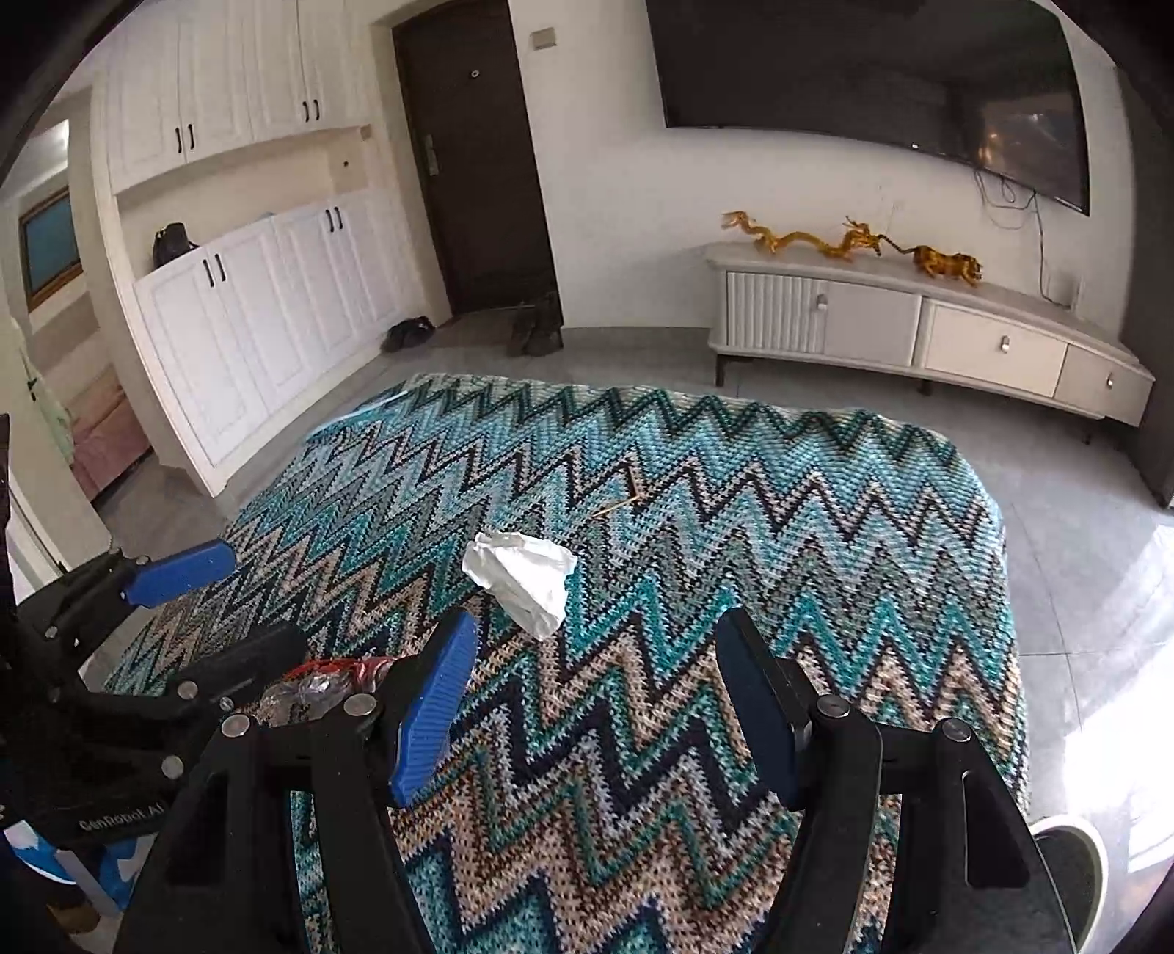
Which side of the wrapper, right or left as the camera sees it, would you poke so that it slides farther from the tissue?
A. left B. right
B

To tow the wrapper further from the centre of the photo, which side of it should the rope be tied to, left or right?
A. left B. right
A

